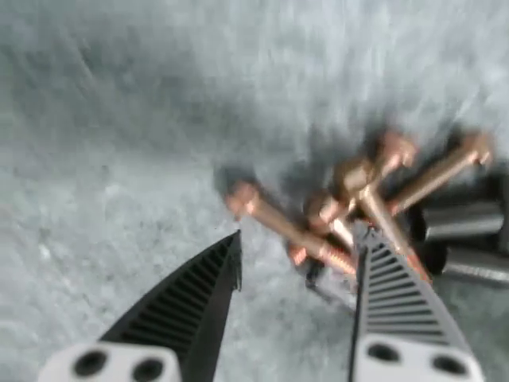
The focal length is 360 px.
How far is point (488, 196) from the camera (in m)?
0.162
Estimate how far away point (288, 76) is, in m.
0.155
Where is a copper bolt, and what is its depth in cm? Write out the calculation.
Location: (475, 147)
Edge pixels: (402, 190), (491, 142)
Size in the image = √((491 − 402)² + (190 − 142)²) = 101 px
Physical size ≈ 4.2 cm
Distance from the camera = focal length × physical size ÷ size in the image = 360 × 4.2 ÷ 101 = 15.0 cm
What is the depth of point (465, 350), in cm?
7.3
